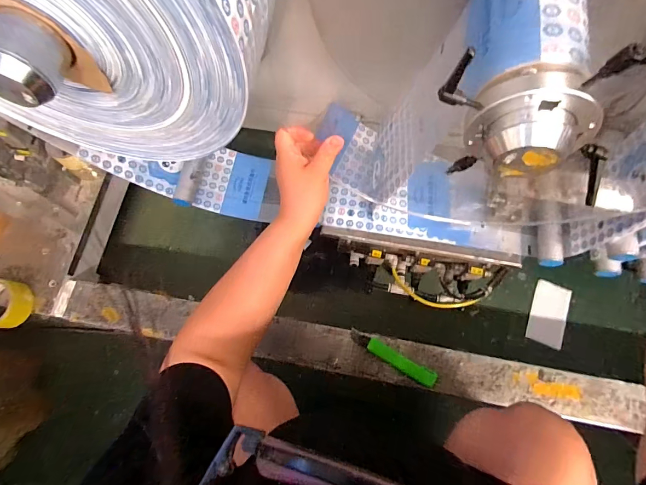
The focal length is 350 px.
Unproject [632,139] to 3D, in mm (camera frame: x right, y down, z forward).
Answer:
(478, -159, 576)

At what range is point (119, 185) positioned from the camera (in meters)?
0.781

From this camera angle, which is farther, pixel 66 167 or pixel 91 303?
pixel 66 167

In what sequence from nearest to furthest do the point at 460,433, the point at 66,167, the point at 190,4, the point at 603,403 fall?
the point at 190,4
the point at 460,433
the point at 603,403
the point at 66,167

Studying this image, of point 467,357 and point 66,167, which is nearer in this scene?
point 467,357

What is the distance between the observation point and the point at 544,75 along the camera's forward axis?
1.047 ft

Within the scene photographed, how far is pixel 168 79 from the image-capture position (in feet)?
1.333

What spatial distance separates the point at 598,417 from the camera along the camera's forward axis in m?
0.644

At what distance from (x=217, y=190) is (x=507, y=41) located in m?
0.583

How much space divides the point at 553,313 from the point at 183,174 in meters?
0.933

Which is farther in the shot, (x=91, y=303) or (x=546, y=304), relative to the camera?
(x=546, y=304)

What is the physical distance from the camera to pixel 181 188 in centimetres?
69.2

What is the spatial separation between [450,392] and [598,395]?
0.864ft

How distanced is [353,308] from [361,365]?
0.923 ft

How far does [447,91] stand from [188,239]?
803 mm

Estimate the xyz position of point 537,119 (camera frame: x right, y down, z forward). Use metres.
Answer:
(0.188, -0.108, 0.322)

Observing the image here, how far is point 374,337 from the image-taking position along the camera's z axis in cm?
67.1

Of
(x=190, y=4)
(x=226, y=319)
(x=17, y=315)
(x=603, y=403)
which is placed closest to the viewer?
(x=190, y=4)

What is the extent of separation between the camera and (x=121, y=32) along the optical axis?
0.348 metres

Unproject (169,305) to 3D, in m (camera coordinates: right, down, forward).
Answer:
(-0.298, 0.122, 0.663)

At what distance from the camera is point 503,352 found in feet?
2.839

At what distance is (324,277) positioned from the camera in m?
0.932

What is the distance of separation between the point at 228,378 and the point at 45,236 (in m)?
0.615
